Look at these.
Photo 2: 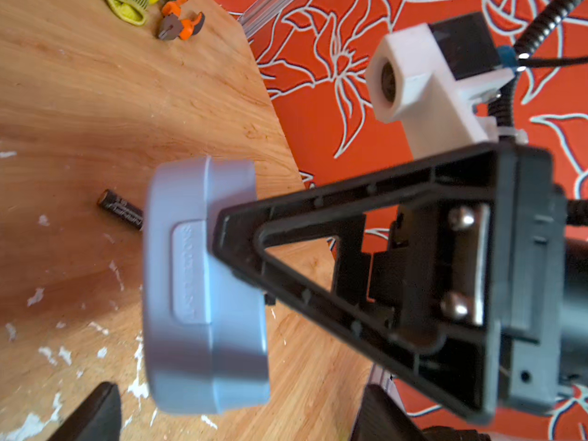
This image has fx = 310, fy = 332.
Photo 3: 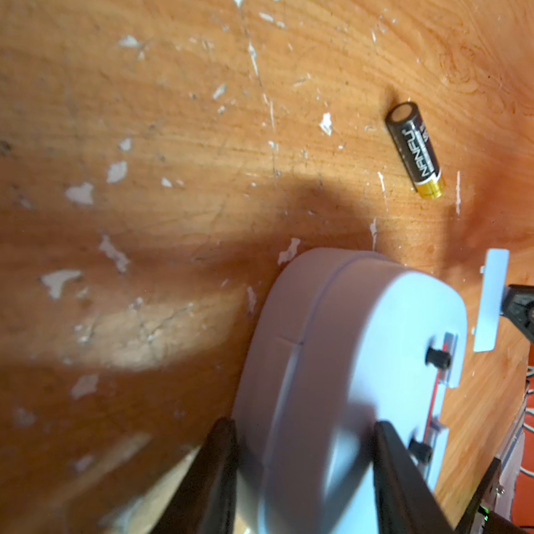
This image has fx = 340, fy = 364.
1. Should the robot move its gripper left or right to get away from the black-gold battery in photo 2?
right
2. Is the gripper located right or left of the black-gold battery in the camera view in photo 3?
left
